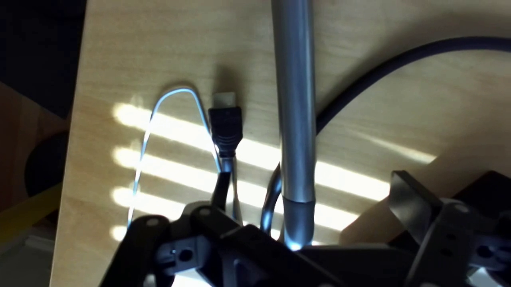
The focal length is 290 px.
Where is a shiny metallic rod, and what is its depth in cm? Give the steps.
Location: (292, 11)
Edges: (279, 124), (315, 123)
Size in the image = √((315 − 279)² + (124 − 123)²) = 36 px
True size ≈ 2.0 cm
Distance from the camera = focal length × true size ÷ size in the image = 290 × 2.0 ÷ 36 = 16.1 cm
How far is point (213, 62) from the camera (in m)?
0.18
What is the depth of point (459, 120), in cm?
18.7
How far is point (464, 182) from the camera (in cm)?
19.8
